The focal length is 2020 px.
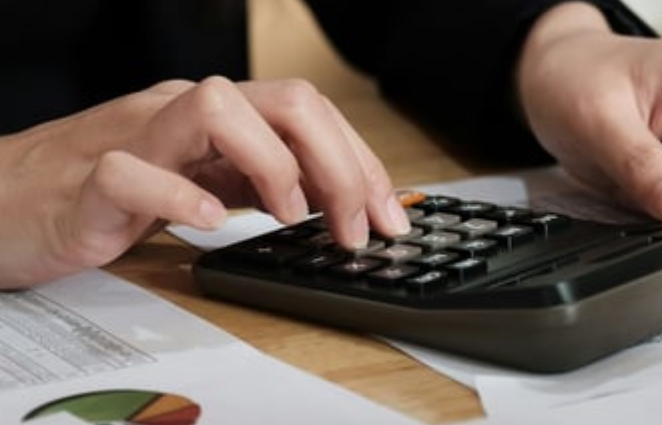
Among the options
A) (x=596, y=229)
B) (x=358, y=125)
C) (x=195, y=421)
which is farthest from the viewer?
(x=358, y=125)

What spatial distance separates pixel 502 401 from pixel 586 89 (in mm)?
304

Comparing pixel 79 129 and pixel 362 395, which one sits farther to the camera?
pixel 79 129

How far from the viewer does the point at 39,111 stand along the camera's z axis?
4.17 feet

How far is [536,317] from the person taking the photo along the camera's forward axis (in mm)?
749

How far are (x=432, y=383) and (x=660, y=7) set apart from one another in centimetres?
122

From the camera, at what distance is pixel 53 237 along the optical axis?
2.80 feet

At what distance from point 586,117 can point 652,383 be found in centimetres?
27

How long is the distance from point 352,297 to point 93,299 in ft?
0.40

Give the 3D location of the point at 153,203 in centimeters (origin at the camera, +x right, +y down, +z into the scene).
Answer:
(-7, 0, 83)

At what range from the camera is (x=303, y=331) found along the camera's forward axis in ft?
2.71

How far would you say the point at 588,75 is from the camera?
1015mm

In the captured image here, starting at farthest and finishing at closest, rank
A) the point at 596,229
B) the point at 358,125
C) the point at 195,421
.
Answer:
the point at 358,125 > the point at 596,229 > the point at 195,421

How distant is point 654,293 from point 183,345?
187mm

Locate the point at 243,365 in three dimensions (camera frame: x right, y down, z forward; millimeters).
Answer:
(-33, 59, 781)

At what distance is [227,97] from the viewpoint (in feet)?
2.76

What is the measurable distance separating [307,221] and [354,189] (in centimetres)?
5

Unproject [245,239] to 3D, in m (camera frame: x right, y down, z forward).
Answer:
(-0.04, 0.01, 0.91)

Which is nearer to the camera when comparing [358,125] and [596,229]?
[596,229]

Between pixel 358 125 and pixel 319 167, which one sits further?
pixel 358 125

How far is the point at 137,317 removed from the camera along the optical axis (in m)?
0.84

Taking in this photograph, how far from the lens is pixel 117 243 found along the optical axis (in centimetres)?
86

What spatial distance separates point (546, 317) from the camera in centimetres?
75
